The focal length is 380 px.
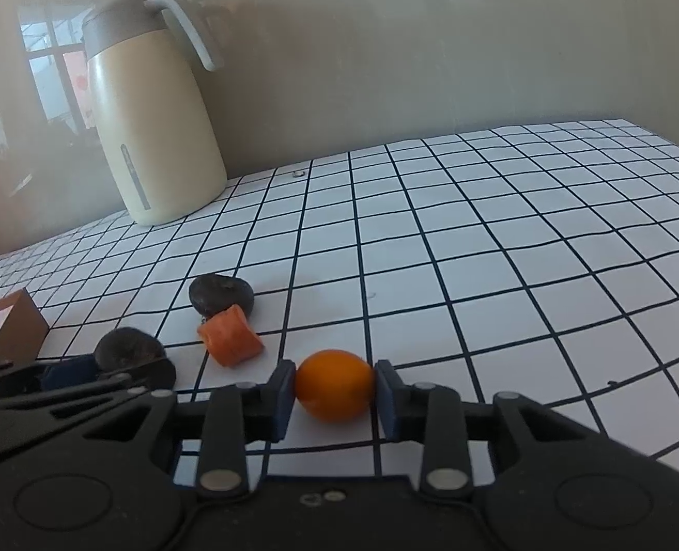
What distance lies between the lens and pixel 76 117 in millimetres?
438

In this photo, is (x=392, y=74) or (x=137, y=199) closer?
(x=137, y=199)

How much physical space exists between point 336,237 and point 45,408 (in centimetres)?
23.2

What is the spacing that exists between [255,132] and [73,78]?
30.0cm

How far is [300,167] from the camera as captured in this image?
1.509ft

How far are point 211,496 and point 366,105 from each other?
0.475 metres

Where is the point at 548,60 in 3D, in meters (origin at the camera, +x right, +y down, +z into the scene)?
(0.281, -0.289, 0.404)

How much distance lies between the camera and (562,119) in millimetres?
449

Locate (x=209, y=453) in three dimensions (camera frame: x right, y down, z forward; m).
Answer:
(-0.024, 0.033, 0.063)

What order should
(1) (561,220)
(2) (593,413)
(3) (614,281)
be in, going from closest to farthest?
(2) (593,413), (3) (614,281), (1) (561,220)

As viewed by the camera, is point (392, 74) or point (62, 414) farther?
point (392, 74)

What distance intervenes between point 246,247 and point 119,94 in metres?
0.227

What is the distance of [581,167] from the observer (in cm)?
31.8

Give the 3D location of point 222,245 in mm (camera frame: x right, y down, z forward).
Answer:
(-101, -26, 325)

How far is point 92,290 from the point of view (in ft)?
1.039

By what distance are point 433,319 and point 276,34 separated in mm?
396

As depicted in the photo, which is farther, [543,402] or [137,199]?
[137,199]

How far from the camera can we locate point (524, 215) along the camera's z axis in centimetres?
26.6

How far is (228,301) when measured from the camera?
21.6 centimetres

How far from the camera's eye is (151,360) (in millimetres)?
184

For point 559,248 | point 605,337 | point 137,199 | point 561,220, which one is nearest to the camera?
point 605,337

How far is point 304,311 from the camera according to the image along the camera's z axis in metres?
0.229

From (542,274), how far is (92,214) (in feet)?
2.006
